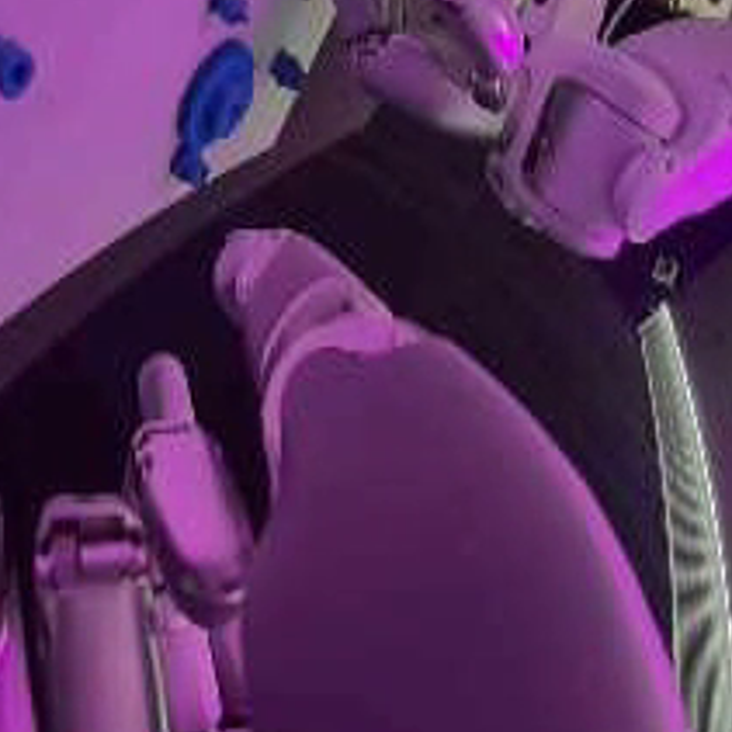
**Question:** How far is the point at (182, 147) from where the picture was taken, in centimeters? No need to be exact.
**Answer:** ~27 centimeters.

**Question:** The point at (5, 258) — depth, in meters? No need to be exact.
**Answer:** ~0.17 meters.

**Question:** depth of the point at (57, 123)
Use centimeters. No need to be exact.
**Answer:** ~16 centimeters.

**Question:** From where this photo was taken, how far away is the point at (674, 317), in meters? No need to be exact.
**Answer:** ~2.43 meters.

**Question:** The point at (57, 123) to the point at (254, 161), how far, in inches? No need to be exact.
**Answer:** ~11 inches.

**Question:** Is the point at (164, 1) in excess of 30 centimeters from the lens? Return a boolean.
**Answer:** False

